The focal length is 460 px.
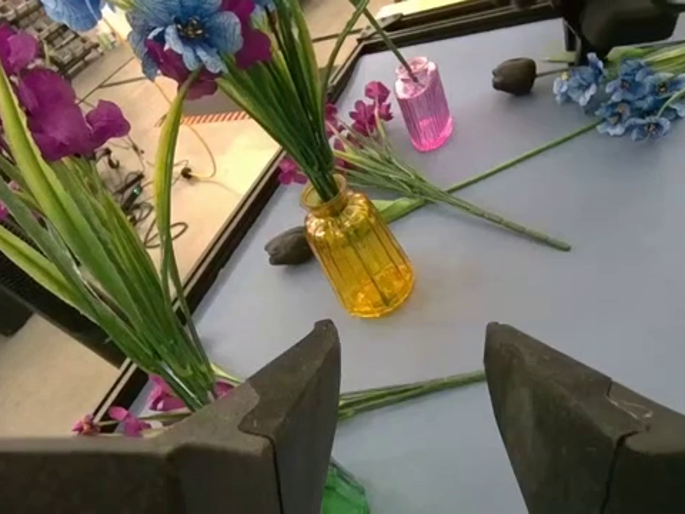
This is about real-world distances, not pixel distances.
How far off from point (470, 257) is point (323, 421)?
0.303 meters

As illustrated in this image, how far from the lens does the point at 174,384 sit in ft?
0.692

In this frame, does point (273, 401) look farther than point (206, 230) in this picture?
No

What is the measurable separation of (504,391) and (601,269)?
26.5 cm

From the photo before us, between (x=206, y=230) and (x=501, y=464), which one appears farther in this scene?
(x=206, y=230)

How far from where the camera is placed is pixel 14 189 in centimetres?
17.9

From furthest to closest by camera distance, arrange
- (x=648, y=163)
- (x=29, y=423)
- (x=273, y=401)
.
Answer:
(x=29, y=423) → (x=648, y=163) → (x=273, y=401)

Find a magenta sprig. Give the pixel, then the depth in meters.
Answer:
[371, 127], 0.521 meters

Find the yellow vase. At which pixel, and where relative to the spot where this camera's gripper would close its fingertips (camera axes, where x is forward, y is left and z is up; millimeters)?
[357, 257], offset (223, 6, 19)

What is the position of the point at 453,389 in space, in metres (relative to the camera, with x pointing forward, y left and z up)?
(0.300, -0.073, -0.087)

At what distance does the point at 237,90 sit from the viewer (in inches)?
9.33

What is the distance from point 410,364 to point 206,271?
0.842 ft

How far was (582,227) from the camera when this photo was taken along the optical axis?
1.113 feet

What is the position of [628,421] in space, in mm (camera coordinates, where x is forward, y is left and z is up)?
(59, -38, -22)

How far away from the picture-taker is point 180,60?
0.633ft

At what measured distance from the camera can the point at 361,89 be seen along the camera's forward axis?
63.4 cm

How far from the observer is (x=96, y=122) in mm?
176

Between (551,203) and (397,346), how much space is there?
0.172 m

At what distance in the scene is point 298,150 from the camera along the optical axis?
0.898 feet

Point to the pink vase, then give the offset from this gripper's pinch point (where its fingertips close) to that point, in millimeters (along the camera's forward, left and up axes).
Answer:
(421, 104), offset (349, -62, 172)
